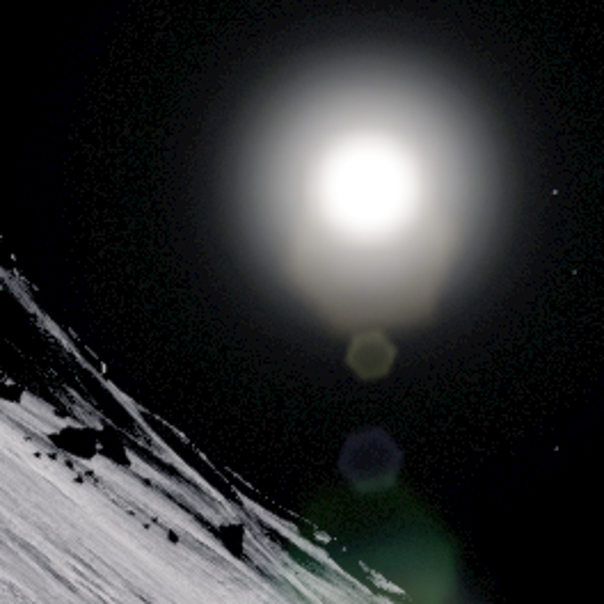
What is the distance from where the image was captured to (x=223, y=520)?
55225mm

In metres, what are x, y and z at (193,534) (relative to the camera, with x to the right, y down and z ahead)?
(-5.08, 11.31, 34.20)

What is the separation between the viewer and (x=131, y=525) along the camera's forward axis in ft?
70.2

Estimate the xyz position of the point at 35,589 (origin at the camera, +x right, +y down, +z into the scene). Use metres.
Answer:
(-2.45, 2.71, 6.72)

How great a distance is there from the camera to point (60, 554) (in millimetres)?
9539

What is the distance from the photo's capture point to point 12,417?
2950 centimetres

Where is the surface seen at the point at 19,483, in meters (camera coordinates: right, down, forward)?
(-5.06, 3.42, 13.45)

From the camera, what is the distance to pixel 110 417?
66993 mm

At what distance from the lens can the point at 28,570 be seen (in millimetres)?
7268

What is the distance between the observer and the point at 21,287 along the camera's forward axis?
76218 millimetres

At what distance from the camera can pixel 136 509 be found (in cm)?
2745

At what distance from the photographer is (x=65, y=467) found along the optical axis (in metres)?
24.3
